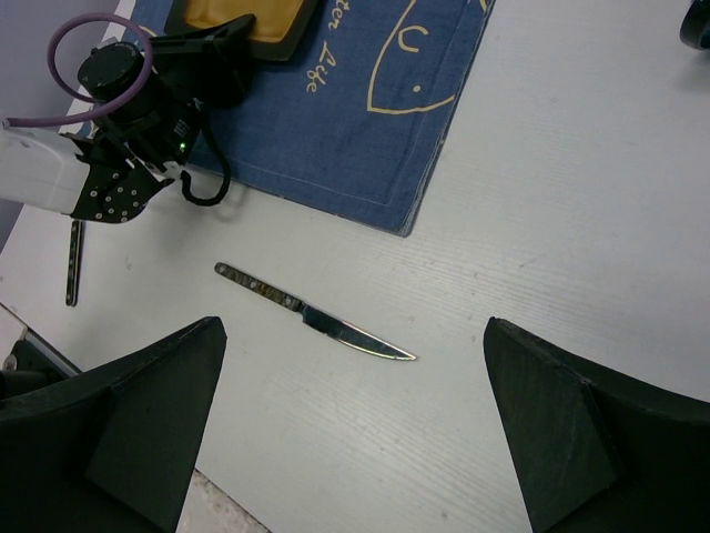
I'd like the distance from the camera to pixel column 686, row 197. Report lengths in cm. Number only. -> 29.7
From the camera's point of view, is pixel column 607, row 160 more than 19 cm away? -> yes
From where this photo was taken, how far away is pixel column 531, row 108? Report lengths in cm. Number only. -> 35.8
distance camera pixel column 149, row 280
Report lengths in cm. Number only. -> 50.0
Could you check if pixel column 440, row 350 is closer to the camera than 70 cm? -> yes
